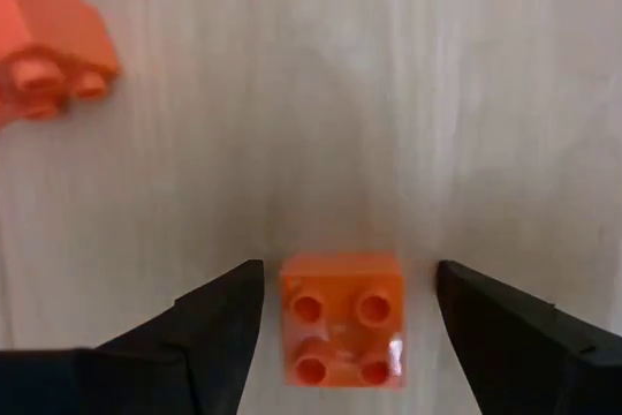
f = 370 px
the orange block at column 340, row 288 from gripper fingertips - 2 cm
